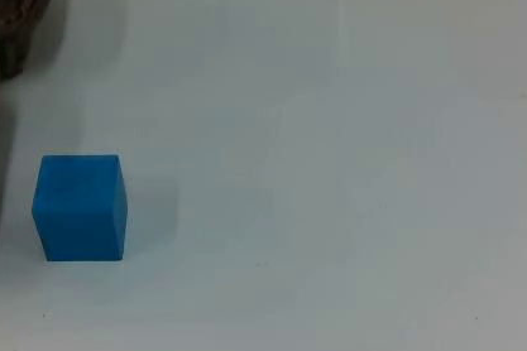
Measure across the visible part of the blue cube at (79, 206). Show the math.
True size ~ 6.7 cm
Edges: (79, 155), (79, 260)
Size in the image = 260 - 155 = 105 px
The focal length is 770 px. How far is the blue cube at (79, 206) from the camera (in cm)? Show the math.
Depth = focal length * true size / size in the image = 770 * 6.7 / 105 = 49.1 cm
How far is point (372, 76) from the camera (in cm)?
62.1
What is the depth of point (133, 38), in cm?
65.8
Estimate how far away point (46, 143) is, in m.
0.575
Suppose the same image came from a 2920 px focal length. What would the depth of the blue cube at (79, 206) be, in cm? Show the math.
Depth = focal length * true size / size in the image = 2920 * 6.7 / 105 = 186.3 cm
